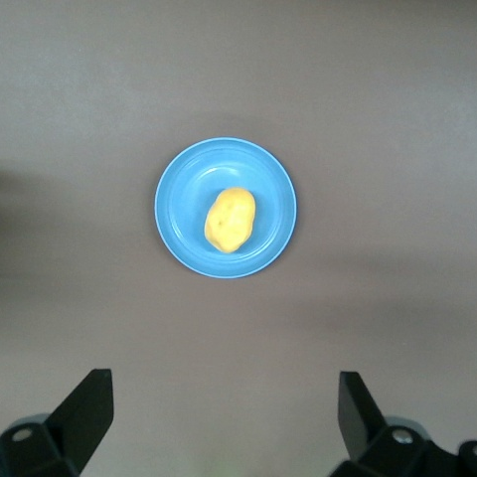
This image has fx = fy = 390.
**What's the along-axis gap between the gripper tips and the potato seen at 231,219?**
35.9 cm.

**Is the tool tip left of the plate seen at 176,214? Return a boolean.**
False

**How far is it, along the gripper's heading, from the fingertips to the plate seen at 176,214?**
40.0 cm.

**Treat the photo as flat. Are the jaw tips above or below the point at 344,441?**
Above.

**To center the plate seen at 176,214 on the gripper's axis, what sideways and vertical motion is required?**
Left 9.8 cm, up 5.1 cm.

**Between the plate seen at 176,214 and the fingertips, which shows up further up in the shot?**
The plate seen at 176,214.

